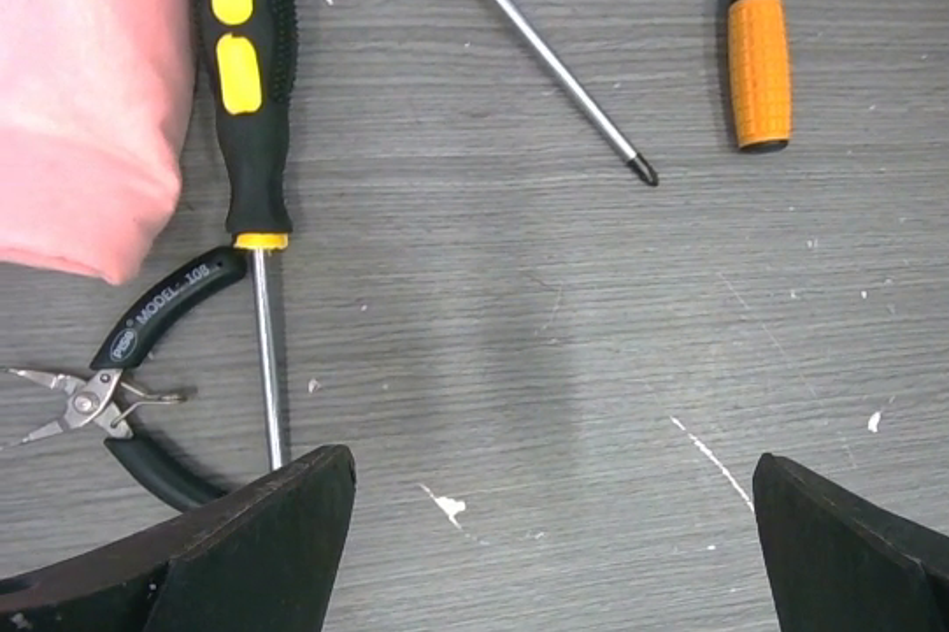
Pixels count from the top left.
In the camera's view, which way would the thin screwdriver at (555, 65) need to slide to line up with the pliers at (169, 480): left or right?

Left.

To approach the thin screwdriver at (555, 65) from the side facing the pliers at (169, 480), do I come in from the right or left, in the camera view?

Left.

